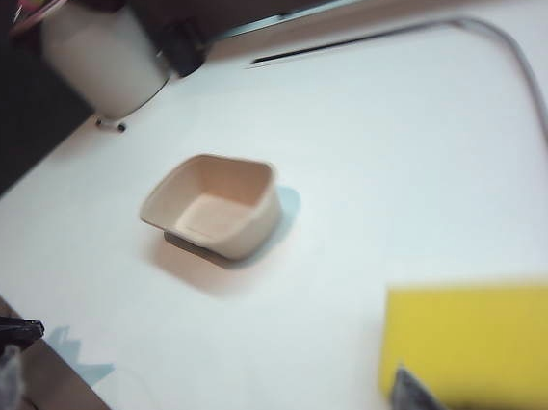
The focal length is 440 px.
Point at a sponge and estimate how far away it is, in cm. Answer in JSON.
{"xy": [471, 340], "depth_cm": 24.2}
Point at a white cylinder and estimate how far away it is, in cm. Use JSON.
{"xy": [106, 57], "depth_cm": 90.0}
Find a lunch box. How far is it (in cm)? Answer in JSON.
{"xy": [259, 172], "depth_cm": 46.7}
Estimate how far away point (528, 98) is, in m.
0.377
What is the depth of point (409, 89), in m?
0.480
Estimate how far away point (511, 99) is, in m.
0.387
